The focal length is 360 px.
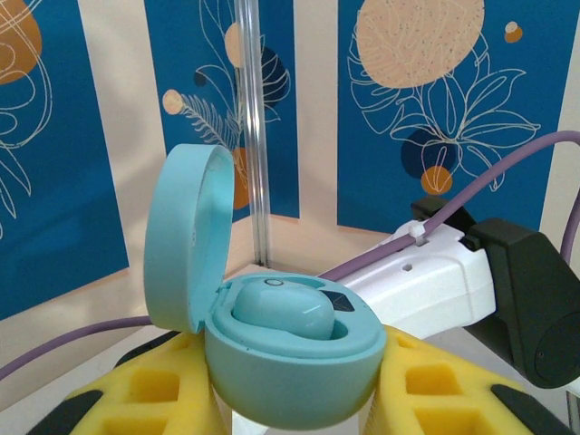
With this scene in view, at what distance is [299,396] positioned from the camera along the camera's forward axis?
0.203 ft

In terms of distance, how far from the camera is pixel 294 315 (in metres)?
0.069

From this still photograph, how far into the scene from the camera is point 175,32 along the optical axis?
0.720m

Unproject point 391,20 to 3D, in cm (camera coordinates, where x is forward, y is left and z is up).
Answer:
(70.4, -20.0, 39.1)

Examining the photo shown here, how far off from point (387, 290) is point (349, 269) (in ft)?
0.097

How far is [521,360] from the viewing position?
0.217 metres

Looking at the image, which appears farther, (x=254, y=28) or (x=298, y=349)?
(x=254, y=28)

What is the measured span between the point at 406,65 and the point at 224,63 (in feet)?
1.365

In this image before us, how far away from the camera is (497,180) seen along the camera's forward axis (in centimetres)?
67.1

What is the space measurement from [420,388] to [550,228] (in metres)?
0.728

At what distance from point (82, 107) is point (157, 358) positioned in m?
0.647

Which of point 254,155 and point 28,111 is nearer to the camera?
point 28,111

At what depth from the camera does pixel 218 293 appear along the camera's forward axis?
3.43 inches

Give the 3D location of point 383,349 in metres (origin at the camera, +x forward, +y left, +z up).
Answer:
(0.070, -0.018, -0.026)

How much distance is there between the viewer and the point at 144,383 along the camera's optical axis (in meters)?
0.068

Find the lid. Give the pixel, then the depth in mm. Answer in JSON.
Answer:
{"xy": [180, 236], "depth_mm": 59}

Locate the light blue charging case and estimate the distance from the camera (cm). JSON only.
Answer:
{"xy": [290, 362], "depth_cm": 6.0}

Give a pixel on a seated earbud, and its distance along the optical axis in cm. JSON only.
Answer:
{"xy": [282, 309], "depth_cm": 7.0}

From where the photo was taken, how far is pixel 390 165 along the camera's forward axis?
0.780 metres
